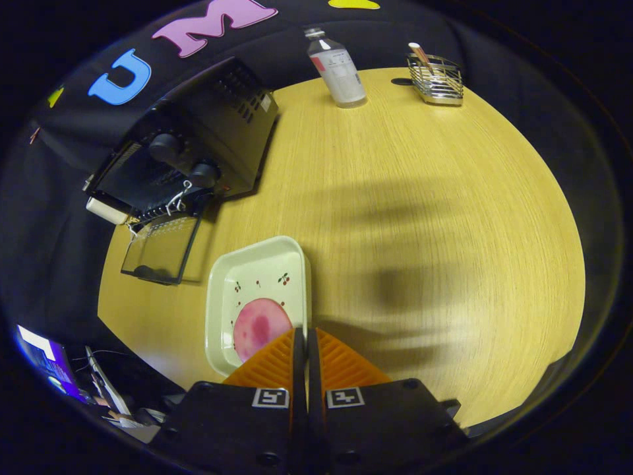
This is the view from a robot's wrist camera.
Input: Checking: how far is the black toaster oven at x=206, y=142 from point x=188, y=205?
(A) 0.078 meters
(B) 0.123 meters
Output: (B) 0.123 meters
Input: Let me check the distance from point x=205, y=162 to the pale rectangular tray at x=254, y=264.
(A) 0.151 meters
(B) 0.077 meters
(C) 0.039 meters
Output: (A) 0.151 meters
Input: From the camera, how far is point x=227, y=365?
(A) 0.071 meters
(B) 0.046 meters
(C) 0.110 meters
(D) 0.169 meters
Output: (D) 0.169 meters
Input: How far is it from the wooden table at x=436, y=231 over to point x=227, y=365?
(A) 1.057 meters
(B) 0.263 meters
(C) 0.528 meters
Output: (B) 0.263 meters
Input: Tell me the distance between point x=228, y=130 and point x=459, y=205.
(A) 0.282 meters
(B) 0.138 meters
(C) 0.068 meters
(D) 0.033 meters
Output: (A) 0.282 meters
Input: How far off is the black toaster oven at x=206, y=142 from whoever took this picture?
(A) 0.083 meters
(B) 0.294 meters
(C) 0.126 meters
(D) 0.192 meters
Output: (D) 0.192 meters
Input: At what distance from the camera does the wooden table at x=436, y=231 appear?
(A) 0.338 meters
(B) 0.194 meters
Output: (B) 0.194 meters
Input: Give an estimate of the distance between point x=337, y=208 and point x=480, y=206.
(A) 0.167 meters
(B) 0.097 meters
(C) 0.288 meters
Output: (A) 0.167 meters
